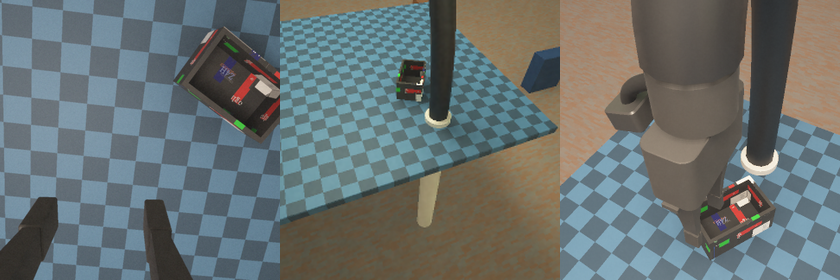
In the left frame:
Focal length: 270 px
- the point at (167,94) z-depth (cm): 45.5
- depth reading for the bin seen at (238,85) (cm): 45.3
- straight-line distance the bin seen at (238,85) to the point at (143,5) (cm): 20.0
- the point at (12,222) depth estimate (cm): 50.8
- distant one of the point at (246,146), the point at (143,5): point at (246,146)
